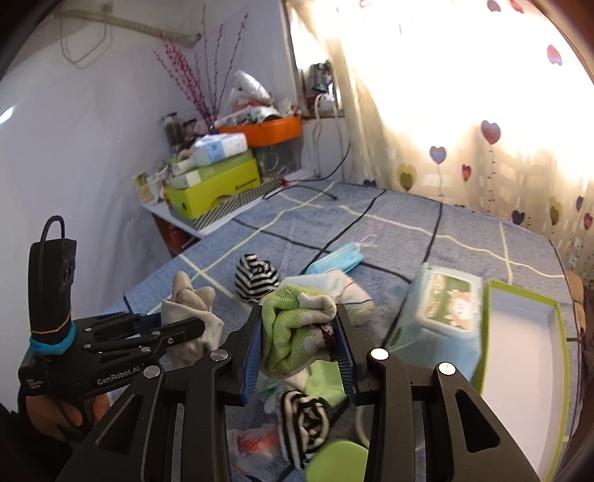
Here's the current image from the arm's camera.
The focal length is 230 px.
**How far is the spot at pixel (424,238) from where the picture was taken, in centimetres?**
38.2 cm

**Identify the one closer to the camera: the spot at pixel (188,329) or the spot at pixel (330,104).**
the spot at pixel (188,329)

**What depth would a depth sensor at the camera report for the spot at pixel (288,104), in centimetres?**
67.9 cm

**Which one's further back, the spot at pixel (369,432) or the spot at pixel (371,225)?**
the spot at pixel (371,225)

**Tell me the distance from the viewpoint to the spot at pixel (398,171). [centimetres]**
55.5 cm

